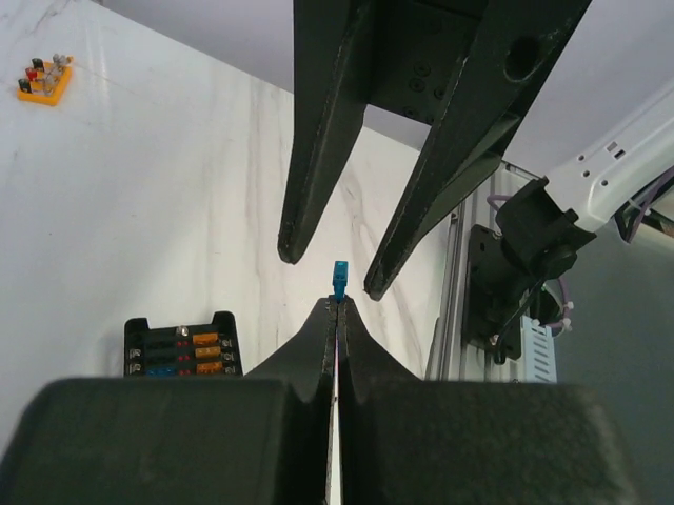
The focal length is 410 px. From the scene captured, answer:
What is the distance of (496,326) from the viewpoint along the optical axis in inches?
18.23

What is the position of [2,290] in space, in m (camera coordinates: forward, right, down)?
(0.338, -0.278, 0.030)

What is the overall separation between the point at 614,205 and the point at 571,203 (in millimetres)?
36

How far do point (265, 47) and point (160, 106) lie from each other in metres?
0.201

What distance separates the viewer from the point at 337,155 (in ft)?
0.480

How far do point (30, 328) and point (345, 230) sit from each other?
326mm

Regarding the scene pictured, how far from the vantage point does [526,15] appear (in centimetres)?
9.7

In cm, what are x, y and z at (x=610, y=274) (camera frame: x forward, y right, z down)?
(61.9, 41.4, 3.0)

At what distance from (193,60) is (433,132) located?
0.635 metres

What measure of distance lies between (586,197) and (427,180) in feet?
1.094

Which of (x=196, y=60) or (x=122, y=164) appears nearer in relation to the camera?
(x=122, y=164)

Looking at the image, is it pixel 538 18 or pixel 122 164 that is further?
pixel 122 164

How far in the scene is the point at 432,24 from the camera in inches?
5.10

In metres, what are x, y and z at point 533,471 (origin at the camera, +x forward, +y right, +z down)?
(0.030, 0.014, 0.016)

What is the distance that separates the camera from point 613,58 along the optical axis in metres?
0.571

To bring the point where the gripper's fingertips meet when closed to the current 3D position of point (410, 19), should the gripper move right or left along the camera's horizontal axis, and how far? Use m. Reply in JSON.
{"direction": "right", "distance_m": 0.030}

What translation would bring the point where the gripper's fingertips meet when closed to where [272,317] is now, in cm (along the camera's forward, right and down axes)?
(25.1, -5.7, 4.3)

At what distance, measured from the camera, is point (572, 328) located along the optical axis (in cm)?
52.0

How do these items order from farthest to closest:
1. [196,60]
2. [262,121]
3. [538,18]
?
[196,60] → [262,121] → [538,18]

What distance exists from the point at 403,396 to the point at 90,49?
71.4cm

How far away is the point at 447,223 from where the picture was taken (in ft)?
1.900

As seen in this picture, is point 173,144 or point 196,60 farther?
point 196,60

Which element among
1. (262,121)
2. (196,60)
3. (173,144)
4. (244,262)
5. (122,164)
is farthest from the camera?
(196,60)

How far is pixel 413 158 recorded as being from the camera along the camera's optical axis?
0.651 meters

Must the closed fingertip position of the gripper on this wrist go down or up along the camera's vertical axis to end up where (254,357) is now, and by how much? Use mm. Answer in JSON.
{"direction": "down", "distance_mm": 75}

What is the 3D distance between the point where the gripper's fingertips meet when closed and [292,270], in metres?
0.297

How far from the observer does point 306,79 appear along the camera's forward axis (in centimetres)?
12.1
